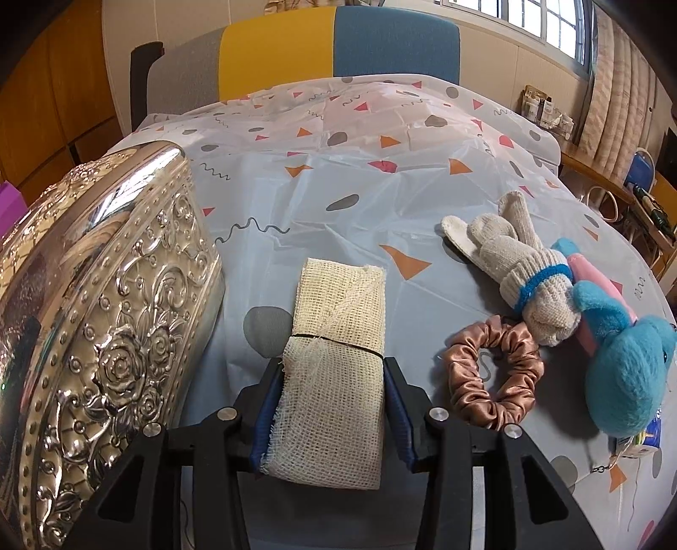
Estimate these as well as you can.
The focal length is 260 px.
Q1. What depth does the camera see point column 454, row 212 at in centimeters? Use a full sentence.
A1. Measured from the camera, point column 454, row 212 is 19.3 cm away.

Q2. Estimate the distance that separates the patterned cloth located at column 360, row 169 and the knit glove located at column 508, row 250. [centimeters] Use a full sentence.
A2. In the real scene, the patterned cloth located at column 360, row 169 and the knit glove located at column 508, row 250 are separated by 16.6 cm, point to point.

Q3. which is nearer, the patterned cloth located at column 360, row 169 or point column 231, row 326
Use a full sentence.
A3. Checking the patterned cloth located at column 360, row 169 against point column 231, row 326, the one with less depth is point column 231, row 326.

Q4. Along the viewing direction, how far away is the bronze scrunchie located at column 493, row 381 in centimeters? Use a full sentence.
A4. The distance between the lens and the bronze scrunchie located at column 493, row 381 is 11.2 cm.

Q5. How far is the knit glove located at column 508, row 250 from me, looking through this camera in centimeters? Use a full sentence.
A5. The distance between the lens and the knit glove located at column 508, row 250 is 13.1 cm.

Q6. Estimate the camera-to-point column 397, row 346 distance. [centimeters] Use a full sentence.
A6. Point column 397, row 346 lies at roughly 12.7 cm from the camera.

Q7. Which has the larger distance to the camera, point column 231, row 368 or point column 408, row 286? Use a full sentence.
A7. Of point column 231, row 368 and point column 408, row 286, the more distant from the viewpoint is point column 408, row 286.

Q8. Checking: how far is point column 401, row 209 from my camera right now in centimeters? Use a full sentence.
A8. The estimated depth of point column 401, row 209 from the camera is 19.3 cm.

